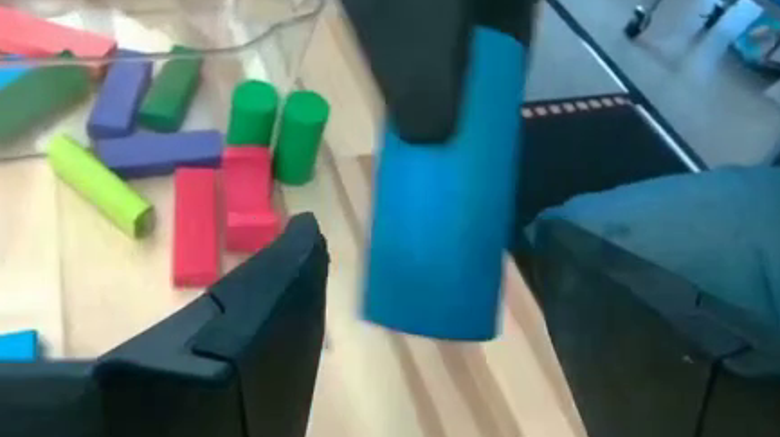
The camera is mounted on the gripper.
> If I flick the yellow-green bar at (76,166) sideways toward whichever left-or-right border of the image is closest, does it go right or left?
left
> If the robot turned its wrist camera as little as possible so that the yellow-green bar ended up dead centre, would it turn right or left?
left
> Counting the blue cylinder at (445,184) and the green block at (173,89), how many lie further right in the image than the green block at (173,89): none or one?
one
> Sliding the green block at (173,89) straight sideways out of the frame, which way is the longer trip, right or left?
right
> Suppose a person claims the blue cylinder at (445,184) is closer to the lens than the green block at (173,89). Is that person right or wrong?
right
> Assuming they are the same real size, which would fill less of this camera's frame, the blue cylinder at (445,184) or the yellow-green bar?
the yellow-green bar
